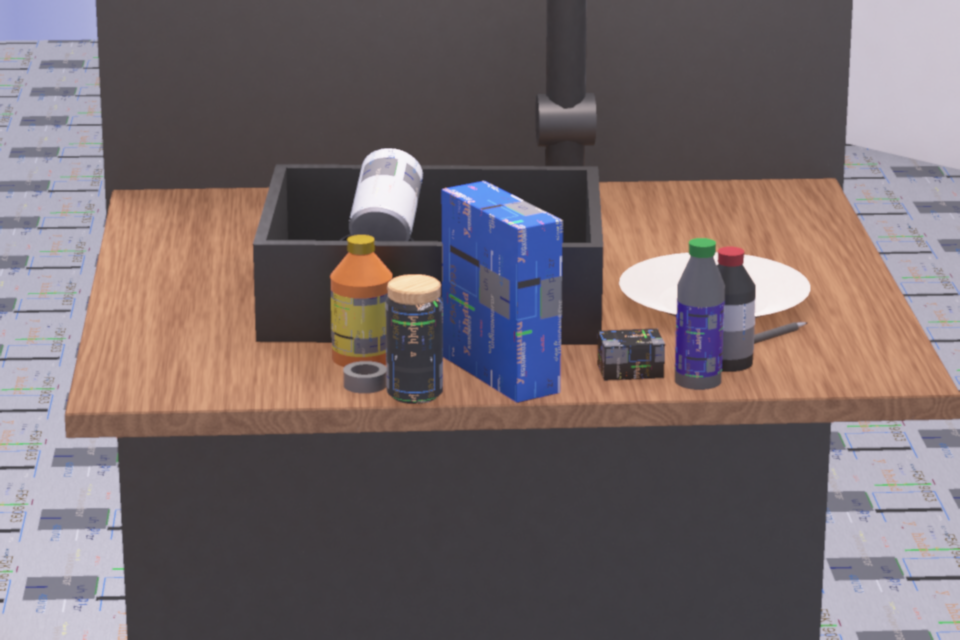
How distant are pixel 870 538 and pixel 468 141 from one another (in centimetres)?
132.0

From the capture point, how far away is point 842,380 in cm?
306.4

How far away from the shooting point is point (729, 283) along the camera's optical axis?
305.6 cm

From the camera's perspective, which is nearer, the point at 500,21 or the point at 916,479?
the point at 500,21

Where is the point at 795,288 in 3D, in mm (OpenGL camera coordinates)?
(379, 38, -3290)

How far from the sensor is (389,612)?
394.3 cm

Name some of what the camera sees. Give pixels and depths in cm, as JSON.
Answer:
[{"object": "can", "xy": [386, 196], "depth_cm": 323.1}]

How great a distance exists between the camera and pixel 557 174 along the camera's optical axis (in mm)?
3391

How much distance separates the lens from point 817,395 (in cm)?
302.3

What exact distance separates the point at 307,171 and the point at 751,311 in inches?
24.98

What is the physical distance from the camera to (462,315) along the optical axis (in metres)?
3.068

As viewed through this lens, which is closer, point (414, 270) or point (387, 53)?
point (414, 270)

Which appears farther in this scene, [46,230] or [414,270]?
[46,230]

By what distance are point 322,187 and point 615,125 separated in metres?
0.492

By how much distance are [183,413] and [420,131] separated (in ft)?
2.722

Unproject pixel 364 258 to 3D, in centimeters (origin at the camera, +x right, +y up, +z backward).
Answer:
(-12.9, 6.9, -306.7)

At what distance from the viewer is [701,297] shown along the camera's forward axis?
118.04 inches

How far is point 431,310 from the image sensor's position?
2.959 m
